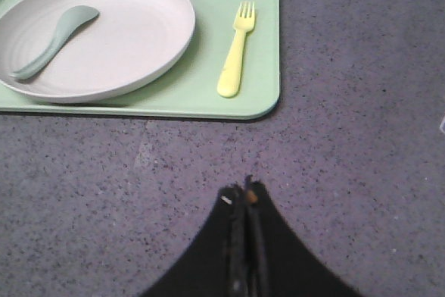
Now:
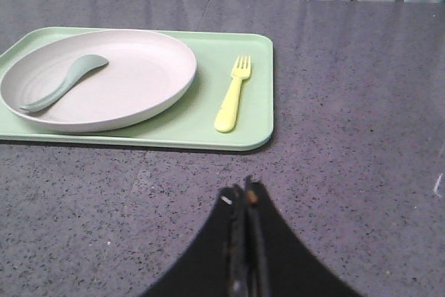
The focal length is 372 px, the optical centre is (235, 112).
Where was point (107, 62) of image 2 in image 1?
[97, 14]
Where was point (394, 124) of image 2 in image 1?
[409, 82]
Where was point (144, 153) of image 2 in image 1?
[145, 122]
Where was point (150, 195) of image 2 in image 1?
[153, 171]
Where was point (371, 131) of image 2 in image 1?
[384, 91]
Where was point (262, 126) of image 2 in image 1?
[267, 89]
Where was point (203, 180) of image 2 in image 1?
[208, 153]
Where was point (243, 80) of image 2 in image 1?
[246, 33]
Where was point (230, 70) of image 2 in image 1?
[232, 19]
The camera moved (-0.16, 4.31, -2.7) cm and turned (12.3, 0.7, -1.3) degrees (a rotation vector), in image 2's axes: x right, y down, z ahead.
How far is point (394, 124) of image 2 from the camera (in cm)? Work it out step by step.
Same point in image 1: (409, 82)
Lens distortion: small
Corrected for the turn = (409, 82) rotated by (-12.3, -0.7, 1.3) degrees = (404, 166)
Shift in y = 166 - 124 = 42 px
Pixels from centre = 166 - 112 = 54 px
Depth = (focal length × move down - pixels from centre × move ahead) / shift = (372 × 4.31 - 54 × (-2.7)) / 42 = (1603.32 - (-145.8)) / 42 = 1749.12 / 42 = 41.6 cm
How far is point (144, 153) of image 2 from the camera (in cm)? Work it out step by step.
Same point in image 1: (145, 122)
Lens distortion: small
Corrected for the turn = (145, 122) rotated by (-12.3, -0.7, 1.3) degrees = (136, 202)
Shift in y = 202 - 153 = 49 px
Pixels from centre = 202 - 112 = 90 px
Depth = (focal length × move down - pixels from centre × move ahead) / shift = (372 × 4.31 - 90 × (-2.7)) / 49 = (1603.32 - (-243)) / 49 = 1846.32 / 49 = 37.7 cm
